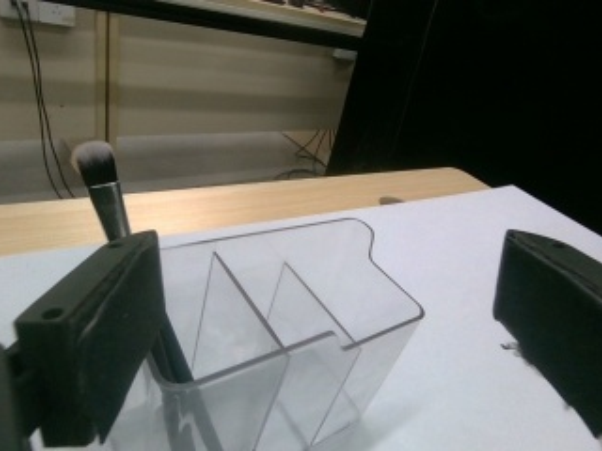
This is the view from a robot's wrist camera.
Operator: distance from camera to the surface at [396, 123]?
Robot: ~1570 millimeters
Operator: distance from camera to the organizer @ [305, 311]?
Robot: ~194 millimeters
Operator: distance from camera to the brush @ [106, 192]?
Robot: ~127 millimeters
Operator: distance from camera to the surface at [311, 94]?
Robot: ~1862 millimeters
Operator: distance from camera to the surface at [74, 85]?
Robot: ~1210 millimeters
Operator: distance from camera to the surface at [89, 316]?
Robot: ~63 millimeters
